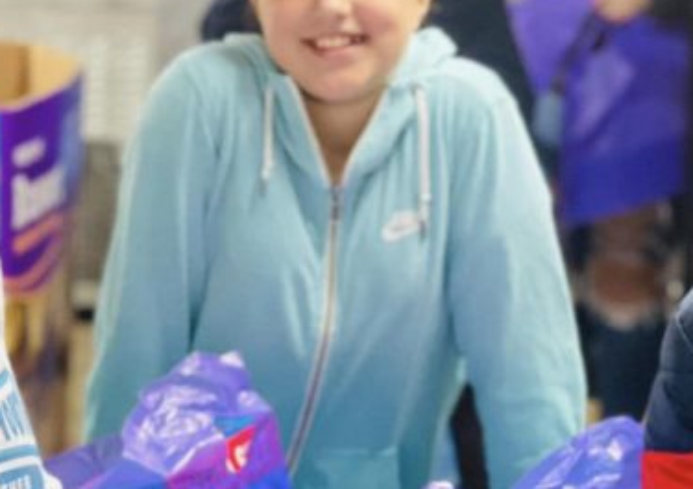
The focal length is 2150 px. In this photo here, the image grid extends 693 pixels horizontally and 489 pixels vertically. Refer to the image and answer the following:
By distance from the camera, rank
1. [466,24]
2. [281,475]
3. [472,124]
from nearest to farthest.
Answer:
[281,475] → [472,124] → [466,24]

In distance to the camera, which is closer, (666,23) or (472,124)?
(472,124)

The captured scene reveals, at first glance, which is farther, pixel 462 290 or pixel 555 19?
pixel 555 19

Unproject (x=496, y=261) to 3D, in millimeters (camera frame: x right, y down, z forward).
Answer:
(207, 23, 2969)

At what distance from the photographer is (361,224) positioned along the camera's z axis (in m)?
2.98

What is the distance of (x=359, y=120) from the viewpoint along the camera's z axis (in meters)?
3.03

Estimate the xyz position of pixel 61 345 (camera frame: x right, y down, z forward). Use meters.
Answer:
(-0.59, 0.21, 4.42)

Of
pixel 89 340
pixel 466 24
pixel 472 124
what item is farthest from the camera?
pixel 89 340

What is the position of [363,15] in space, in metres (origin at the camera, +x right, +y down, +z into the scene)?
(0.02, -0.31, 2.94)

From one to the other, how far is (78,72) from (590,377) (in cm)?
153

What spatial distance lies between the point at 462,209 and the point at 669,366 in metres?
0.85

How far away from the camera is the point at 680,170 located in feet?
16.9

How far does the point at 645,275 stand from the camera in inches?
205

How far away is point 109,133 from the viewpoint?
6.07 metres

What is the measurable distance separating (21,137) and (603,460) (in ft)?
5.47

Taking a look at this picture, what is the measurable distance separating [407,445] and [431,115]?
482mm

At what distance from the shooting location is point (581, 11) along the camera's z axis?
511 cm

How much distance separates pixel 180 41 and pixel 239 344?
3.05 metres

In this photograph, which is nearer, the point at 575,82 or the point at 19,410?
the point at 19,410

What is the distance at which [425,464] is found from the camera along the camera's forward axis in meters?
3.14

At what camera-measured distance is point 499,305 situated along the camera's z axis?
2.96m

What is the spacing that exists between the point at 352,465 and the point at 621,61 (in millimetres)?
2298

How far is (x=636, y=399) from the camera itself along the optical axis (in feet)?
16.1
